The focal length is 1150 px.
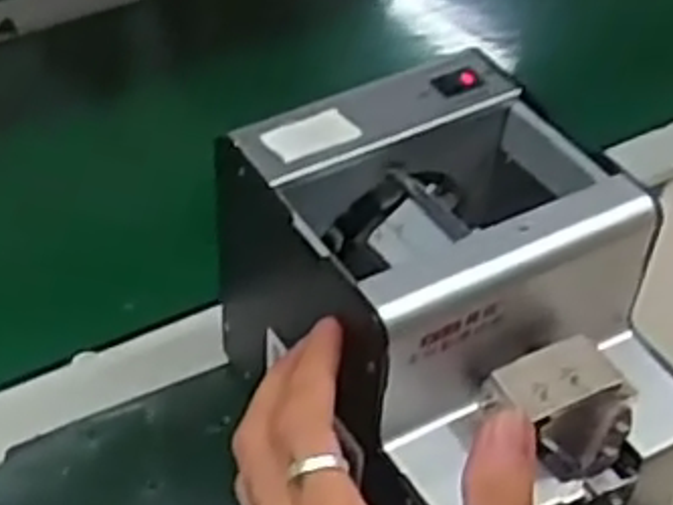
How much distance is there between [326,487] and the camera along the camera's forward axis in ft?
1.21

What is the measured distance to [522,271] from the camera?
42.0cm

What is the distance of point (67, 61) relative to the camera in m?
0.83

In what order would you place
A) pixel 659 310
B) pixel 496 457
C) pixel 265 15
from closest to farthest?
1. pixel 496 457
2. pixel 659 310
3. pixel 265 15

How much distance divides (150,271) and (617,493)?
2.181 ft

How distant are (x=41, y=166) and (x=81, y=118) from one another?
0.06 metres

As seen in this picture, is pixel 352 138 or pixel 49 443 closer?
pixel 352 138

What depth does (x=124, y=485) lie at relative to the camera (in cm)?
50.1

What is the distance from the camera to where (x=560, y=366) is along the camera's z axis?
0.43m

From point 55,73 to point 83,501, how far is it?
0.43 meters

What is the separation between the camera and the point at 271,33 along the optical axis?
90.1 cm

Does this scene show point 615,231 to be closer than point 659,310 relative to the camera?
Yes

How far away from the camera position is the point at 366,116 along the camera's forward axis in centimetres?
46.5

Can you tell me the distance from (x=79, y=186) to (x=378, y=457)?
57.4 centimetres

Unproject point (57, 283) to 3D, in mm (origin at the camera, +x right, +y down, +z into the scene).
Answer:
(-248, 28, 1008)

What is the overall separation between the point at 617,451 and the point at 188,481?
0.19 metres

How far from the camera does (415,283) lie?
40.5cm

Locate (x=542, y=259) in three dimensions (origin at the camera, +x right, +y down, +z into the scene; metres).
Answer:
(0.074, 0.003, 0.423)

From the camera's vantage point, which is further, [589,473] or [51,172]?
[51,172]

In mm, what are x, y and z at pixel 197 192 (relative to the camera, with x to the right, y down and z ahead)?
(-122, -52, 1002)

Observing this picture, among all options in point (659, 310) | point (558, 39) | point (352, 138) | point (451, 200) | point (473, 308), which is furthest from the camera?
point (558, 39)

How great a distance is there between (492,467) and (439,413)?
67 millimetres

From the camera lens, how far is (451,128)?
47.5 centimetres
